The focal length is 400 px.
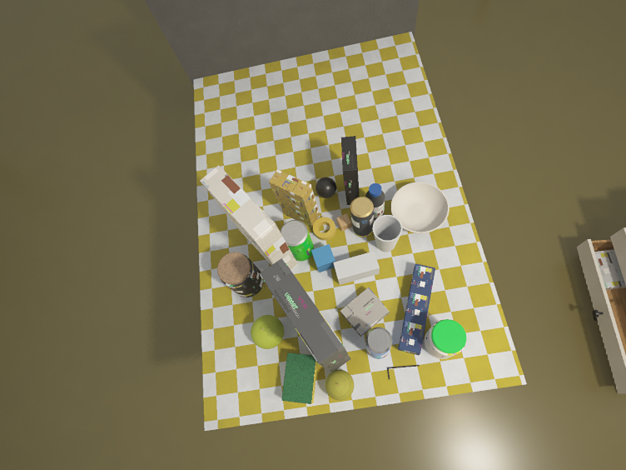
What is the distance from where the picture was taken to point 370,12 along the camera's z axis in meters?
1.182

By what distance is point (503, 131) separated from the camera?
1983 millimetres

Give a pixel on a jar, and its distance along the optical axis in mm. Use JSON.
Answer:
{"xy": [445, 339], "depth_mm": 811}

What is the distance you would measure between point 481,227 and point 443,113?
650mm

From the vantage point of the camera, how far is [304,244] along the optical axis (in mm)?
938

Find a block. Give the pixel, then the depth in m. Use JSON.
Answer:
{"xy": [356, 267], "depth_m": 0.953}

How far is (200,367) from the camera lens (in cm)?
175.4

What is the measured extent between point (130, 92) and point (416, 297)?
2261mm

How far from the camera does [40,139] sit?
7.809ft

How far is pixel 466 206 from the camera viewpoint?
3.367ft

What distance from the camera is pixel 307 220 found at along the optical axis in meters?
1.023

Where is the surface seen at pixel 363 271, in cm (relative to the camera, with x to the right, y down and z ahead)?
(12.0, 8.6, 94.8)

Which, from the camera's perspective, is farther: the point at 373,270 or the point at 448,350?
the point at 373,270

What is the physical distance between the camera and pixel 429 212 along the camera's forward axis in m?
1.029

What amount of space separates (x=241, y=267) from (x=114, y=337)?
128.9 centimetres

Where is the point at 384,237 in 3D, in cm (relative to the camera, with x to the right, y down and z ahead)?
(18.2, 0.8, 102.0)

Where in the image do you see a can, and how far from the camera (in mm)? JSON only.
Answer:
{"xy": [362, 216], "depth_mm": 911}

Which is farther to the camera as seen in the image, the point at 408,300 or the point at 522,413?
the point at 522,413

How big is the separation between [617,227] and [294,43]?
1.562 metres

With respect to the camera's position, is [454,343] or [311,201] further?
[311,201]
